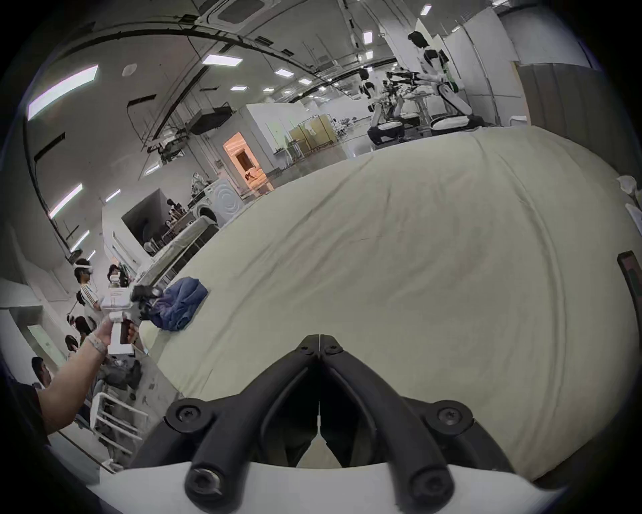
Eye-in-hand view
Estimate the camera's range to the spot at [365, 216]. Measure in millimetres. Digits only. 386
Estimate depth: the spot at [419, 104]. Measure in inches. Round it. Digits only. 105
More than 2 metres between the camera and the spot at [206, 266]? no
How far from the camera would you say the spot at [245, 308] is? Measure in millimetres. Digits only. 329
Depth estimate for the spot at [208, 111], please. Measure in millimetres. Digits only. 4450
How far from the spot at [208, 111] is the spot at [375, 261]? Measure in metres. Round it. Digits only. 7.61
